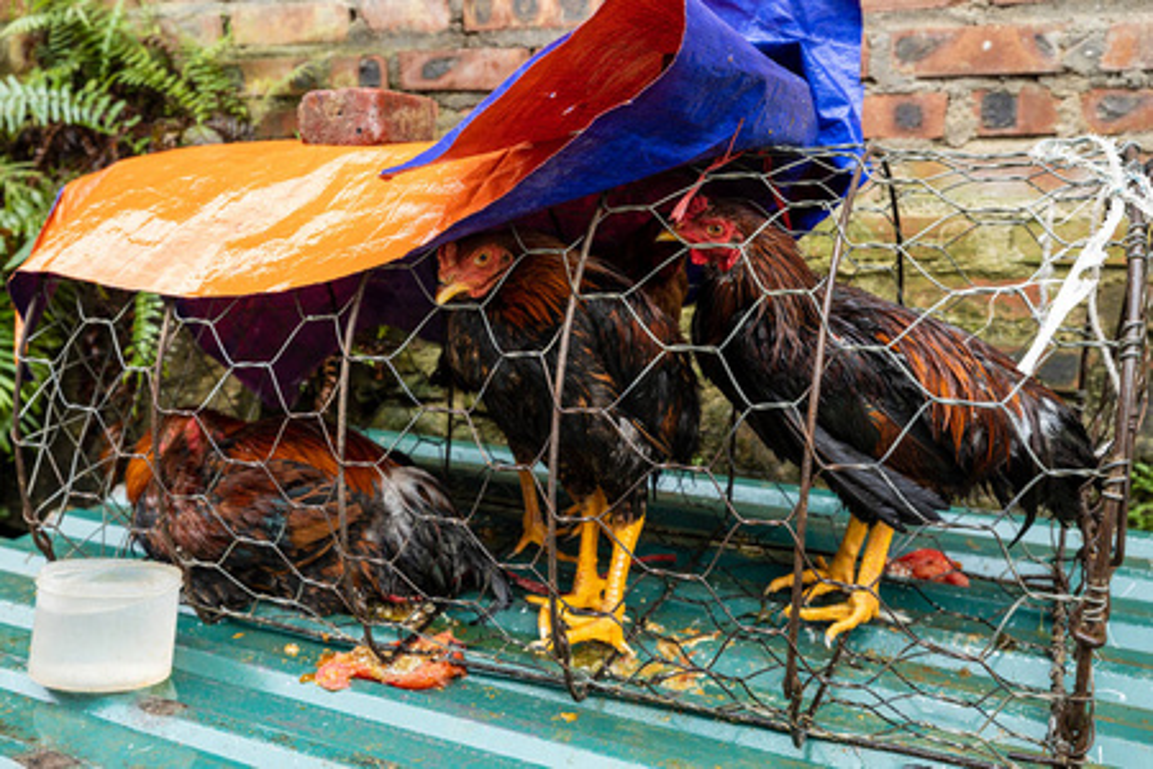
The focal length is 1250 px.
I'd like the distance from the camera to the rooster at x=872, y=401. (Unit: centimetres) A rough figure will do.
109 cm
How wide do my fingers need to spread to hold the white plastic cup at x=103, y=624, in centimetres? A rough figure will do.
11 cm
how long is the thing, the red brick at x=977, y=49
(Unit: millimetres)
194 mm
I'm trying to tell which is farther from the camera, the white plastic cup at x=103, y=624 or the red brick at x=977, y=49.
The red brick
